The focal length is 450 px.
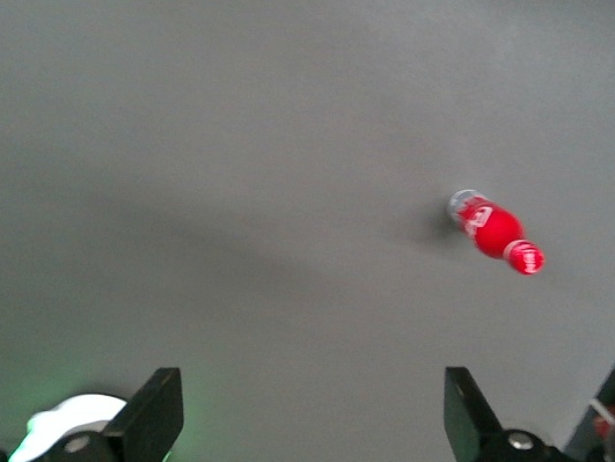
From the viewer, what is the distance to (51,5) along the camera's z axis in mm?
492

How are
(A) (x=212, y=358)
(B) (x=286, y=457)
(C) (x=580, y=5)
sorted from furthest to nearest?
(B) (x=286, y=457), (A) (x=212, y=358), (C) (x=580, y=5)

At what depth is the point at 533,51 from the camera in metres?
0.50

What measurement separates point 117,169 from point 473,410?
1.725 ft

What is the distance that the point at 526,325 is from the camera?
60.5cm

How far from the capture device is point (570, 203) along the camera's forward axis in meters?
0.55

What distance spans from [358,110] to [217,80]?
166mm

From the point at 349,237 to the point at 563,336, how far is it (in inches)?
13.51

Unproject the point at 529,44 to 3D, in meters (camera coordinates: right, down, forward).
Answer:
(0.259, -0.218, 0.497)

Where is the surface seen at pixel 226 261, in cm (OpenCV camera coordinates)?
(-10.3, 3.8, 57.8)

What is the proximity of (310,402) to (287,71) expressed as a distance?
0.45 m

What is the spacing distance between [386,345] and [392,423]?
0.431ft

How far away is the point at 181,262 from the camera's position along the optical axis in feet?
1.90

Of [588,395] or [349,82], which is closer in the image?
[349,82]

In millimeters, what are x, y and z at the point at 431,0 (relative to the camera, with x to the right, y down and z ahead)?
(139, -259, 485)

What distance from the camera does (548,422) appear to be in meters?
0.65

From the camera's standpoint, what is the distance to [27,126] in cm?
53.1

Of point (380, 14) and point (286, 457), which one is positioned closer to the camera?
point (380, 14)

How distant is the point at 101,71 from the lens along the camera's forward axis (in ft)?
1.68

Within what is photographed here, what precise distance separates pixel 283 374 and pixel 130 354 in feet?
0.68

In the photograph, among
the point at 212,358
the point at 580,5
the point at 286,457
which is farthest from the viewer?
the point at 286,457

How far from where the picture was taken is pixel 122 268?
58.2 centimetres

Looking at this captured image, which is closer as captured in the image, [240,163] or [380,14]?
[380,14]
